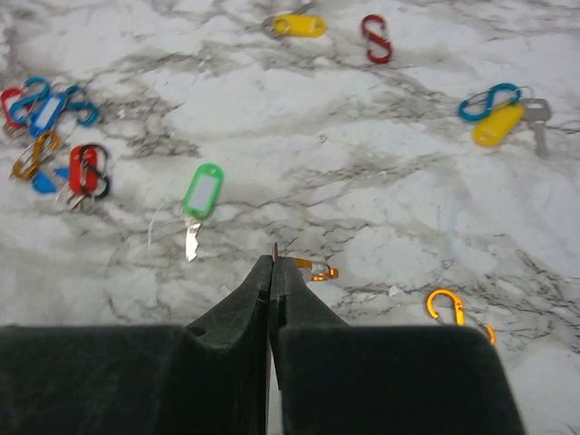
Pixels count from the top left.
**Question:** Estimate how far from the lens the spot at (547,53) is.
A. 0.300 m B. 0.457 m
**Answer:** A

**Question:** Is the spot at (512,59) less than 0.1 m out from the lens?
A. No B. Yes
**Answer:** A

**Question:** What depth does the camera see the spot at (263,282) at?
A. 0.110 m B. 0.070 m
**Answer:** A

